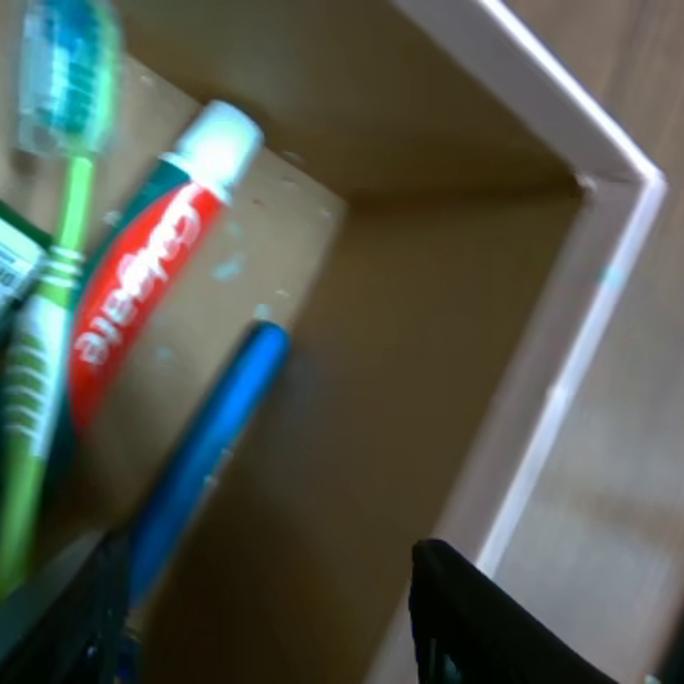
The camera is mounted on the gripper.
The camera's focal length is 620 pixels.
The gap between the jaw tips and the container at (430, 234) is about 10 cm.
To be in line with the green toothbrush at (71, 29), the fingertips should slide 4 cm to the left.
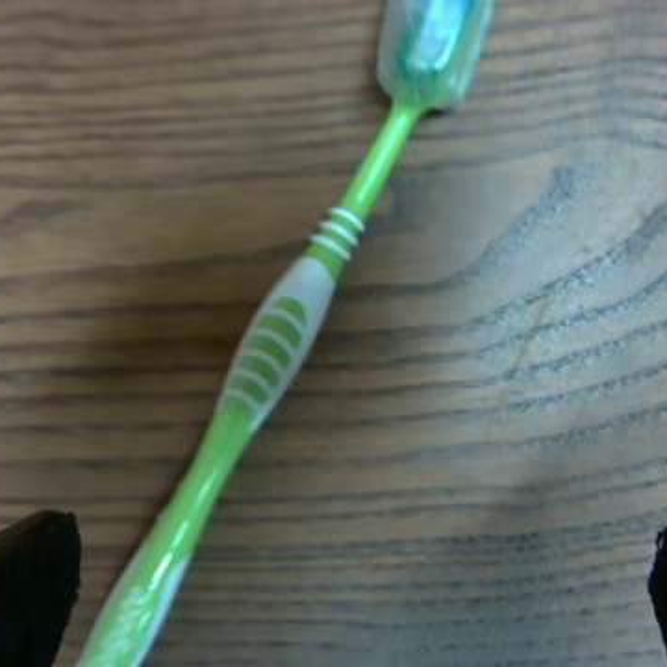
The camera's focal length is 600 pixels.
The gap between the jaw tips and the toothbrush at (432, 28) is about 9 cm.
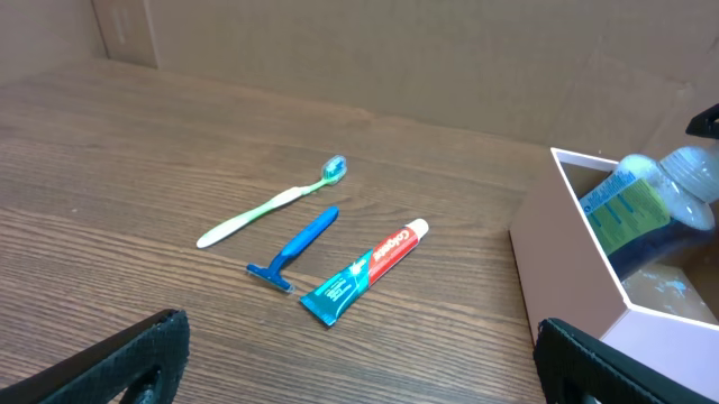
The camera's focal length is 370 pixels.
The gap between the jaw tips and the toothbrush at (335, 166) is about 33 cm.
